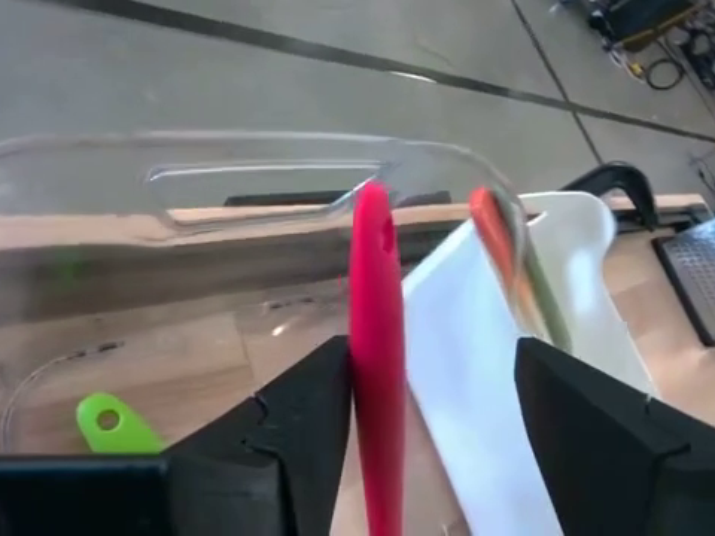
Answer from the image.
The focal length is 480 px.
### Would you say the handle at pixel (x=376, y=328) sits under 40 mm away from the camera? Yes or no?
no

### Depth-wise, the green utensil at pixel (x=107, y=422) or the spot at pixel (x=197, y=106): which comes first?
green utensil at pixel (x=107, y=422)

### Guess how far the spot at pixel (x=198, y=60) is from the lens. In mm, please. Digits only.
1418

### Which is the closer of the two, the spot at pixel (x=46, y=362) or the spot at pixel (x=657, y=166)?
spot at pixel (x=46, y=362)

